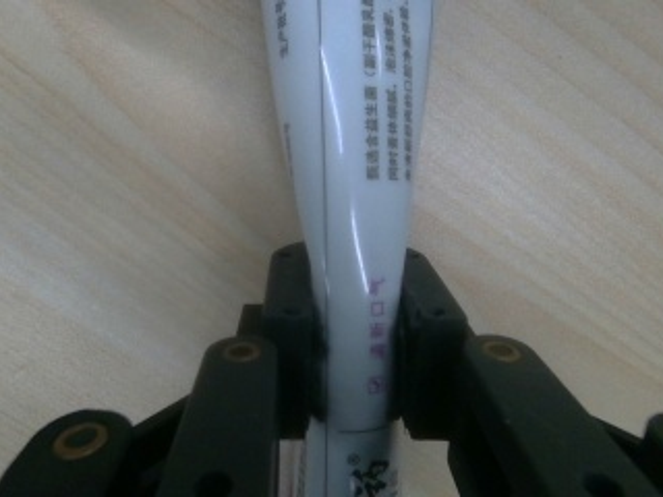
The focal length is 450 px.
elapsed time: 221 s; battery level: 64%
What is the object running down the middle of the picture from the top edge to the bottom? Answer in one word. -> Tube
What depth does the camera see the surface at (291,235) at? Report lengths in cm. Round it. Digits only. -> 11
Relative to the camera, is the surface at (519,235) nearer than the surface at (494,348)? Yes or no? -> No.
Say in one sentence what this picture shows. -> A black gripper is squeezing a white printed tube above a light wood-grain surface.
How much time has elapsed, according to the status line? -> The elapsed time is 221 s.
Tell me by how much the surface at (653,25) is farther from the camera than the surface at (340,342). Report lengths in cm. Round it. Digits only. -> 3
Please report the distance between the lens and the white tube seen at (351,187). Report lengths in cm. Round it. Digits only. -> 8
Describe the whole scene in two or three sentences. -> A shiny white tube with printed Chinese characters is held upright in the frame between two black gripper fingers. The fingers have brass-coloured rings at their joints. Behind them is a pale surface with a wood-grain pattern.
